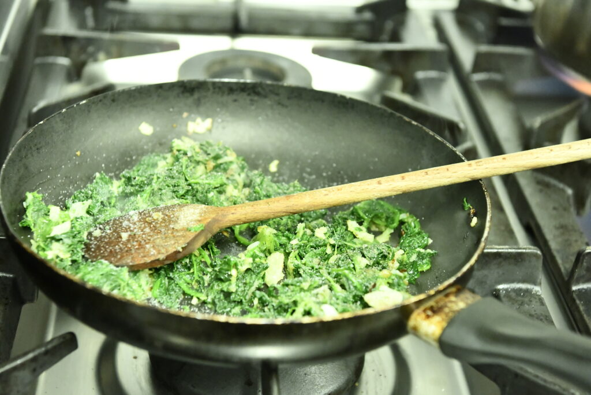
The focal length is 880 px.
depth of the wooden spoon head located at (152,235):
47.0 centimeters.
